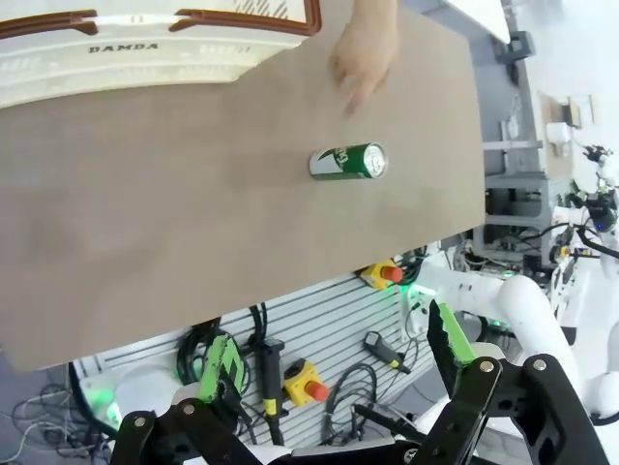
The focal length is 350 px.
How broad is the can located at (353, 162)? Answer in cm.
4.9 cm
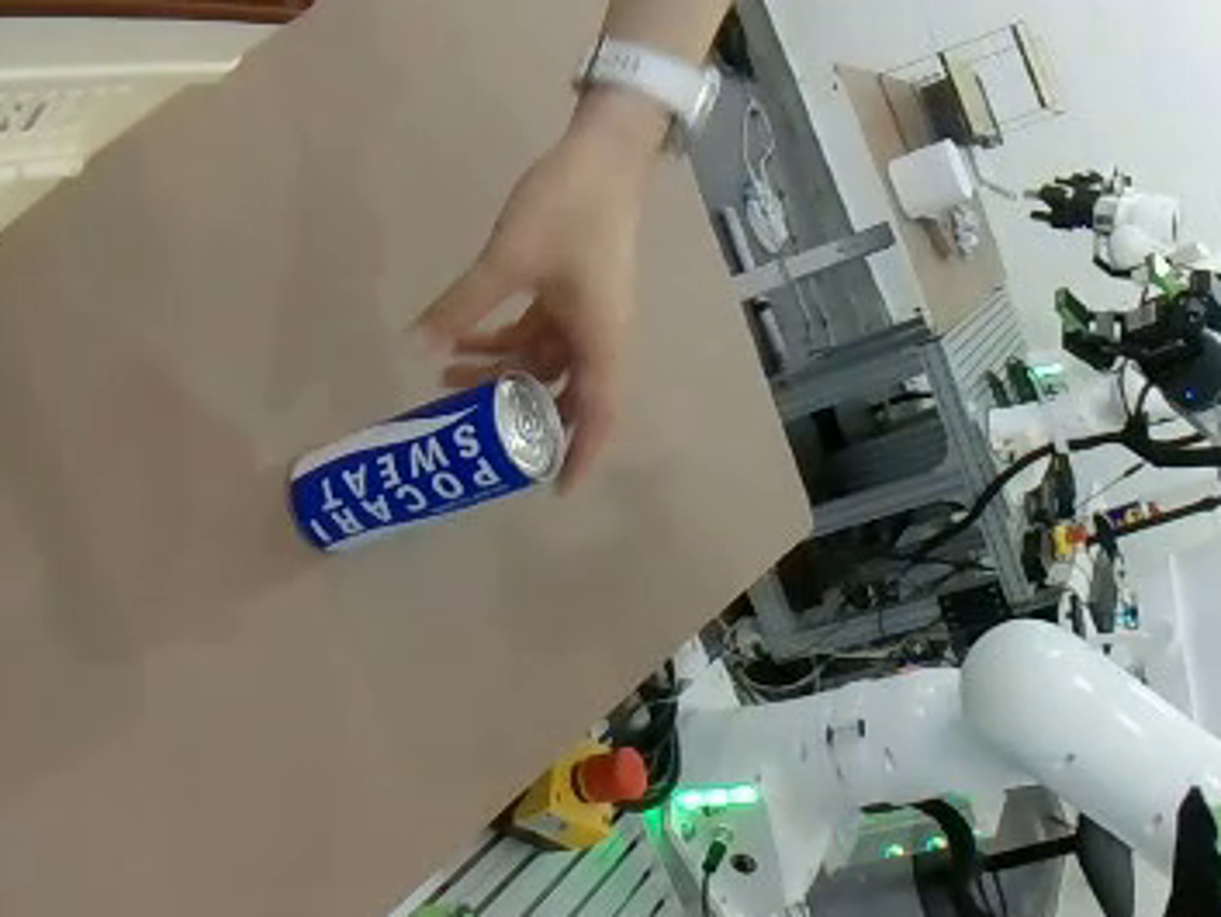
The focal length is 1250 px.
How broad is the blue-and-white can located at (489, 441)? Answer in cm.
4.8 cm
